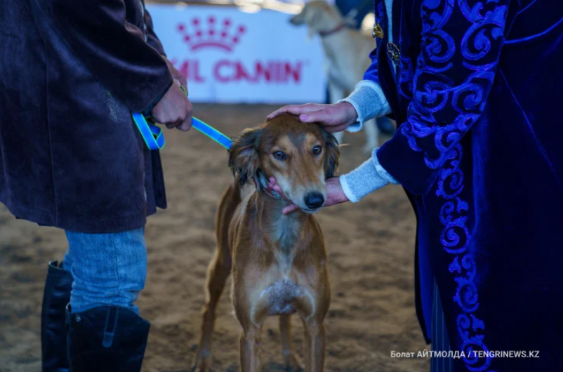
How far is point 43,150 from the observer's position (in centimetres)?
196

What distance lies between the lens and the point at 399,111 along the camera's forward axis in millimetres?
2037

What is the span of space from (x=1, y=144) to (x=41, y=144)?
0.65 feet

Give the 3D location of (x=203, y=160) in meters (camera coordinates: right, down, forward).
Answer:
(-0.86, -0.28, 6.70)

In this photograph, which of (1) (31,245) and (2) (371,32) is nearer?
(1) (31,245)

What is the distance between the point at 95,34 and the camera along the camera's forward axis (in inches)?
71.4

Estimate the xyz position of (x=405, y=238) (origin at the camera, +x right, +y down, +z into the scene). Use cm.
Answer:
(96, 41, 475)

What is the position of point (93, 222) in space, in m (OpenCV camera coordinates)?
(-0.60, 0.12, 1.96)

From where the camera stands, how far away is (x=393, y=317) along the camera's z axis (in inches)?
138

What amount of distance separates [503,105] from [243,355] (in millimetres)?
1436

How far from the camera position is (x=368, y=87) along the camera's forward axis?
2.23 meters

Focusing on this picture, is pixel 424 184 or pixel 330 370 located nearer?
pixel 424 184

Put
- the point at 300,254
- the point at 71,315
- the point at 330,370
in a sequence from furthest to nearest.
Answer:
the point at 330,370 > the point at 300,254 > the point at 71,315

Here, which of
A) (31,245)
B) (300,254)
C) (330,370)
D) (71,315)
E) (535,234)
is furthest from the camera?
(31,245)

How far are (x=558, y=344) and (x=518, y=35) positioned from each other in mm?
886

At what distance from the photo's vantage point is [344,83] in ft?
24.9

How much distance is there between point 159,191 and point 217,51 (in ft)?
22.4

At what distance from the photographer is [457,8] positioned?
1.59m

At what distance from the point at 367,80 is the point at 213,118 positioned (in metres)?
6.21

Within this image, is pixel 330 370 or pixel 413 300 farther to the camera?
pixel 413 300

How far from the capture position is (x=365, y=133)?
8297 millimetres

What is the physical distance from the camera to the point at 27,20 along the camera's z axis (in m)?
1.87

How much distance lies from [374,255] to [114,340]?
2.64 meters
